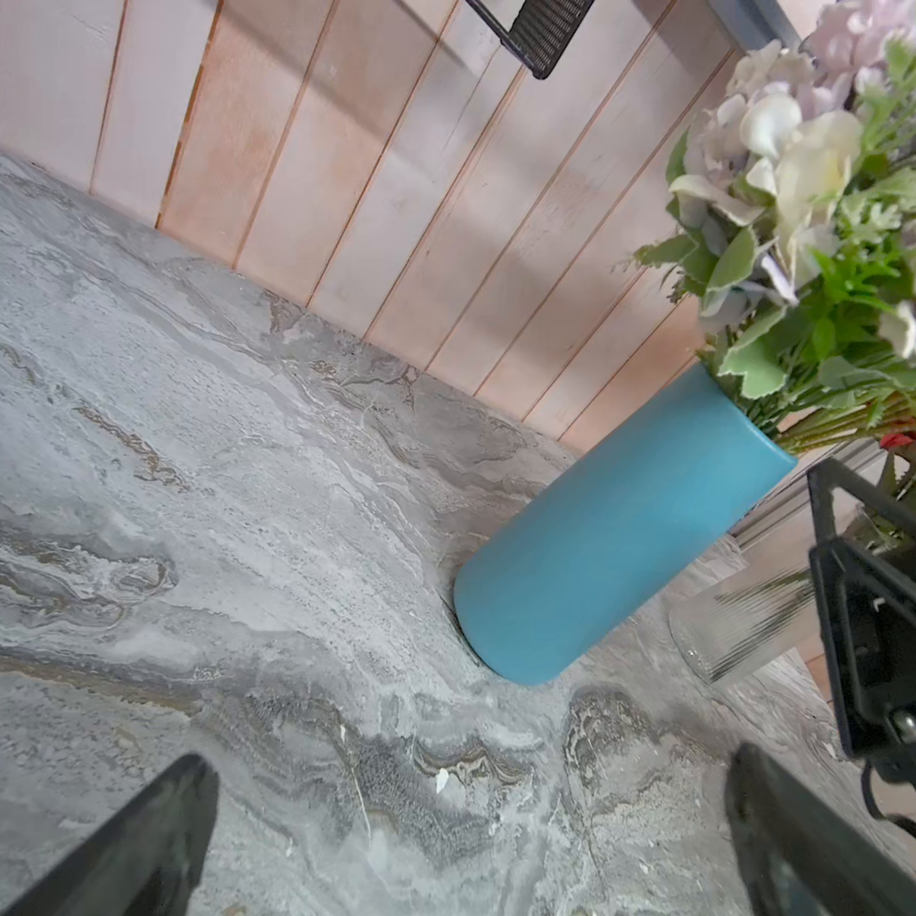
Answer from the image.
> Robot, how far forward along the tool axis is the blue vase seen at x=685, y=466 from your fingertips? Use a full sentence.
To be level with the blue vase seen at x=685, y=466, the gripper must still advance 0.178 meters.
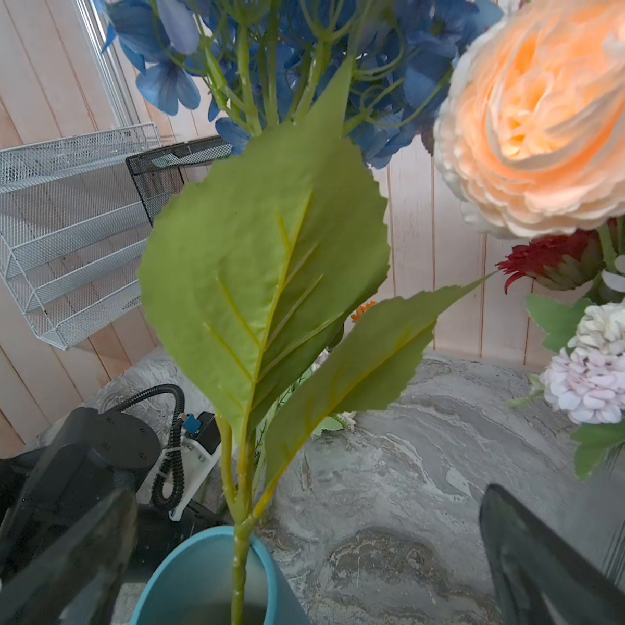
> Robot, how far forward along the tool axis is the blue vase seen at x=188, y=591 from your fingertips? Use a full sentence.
To be level with the blue vase seen at x=188, y=591, the gripper must still advance 0.043 meters.
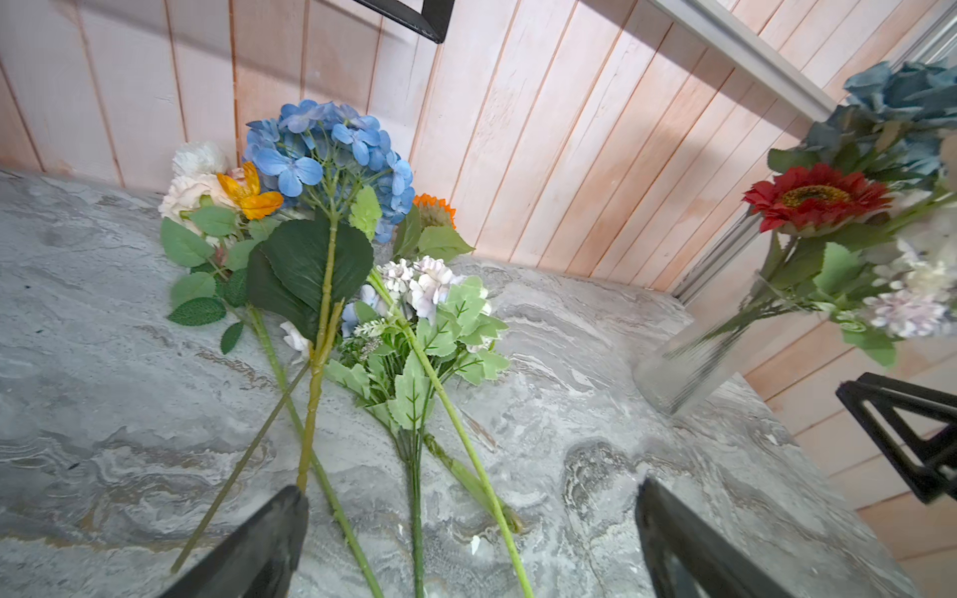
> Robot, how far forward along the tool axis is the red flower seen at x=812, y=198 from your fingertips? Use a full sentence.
To be level with the red flower seen at x=812, y=198, the gripper must still advance 0.247 meters.
